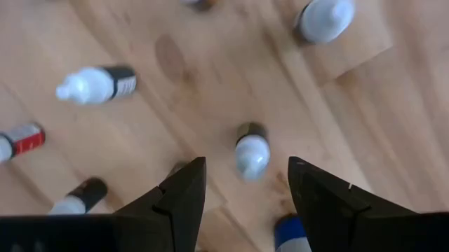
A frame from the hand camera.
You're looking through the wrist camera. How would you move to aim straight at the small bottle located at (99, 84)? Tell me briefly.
It needs 7.4 cm left and 3.6 cm up.
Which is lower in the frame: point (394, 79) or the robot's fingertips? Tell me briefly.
The robot's fingertips are lower in the frame.
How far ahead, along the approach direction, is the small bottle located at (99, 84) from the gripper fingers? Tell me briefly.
Roughly 1.7 cm ahead of the tips.
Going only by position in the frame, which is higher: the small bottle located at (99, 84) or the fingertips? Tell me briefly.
The small bottle located at (99, 84) is higher in the frame.
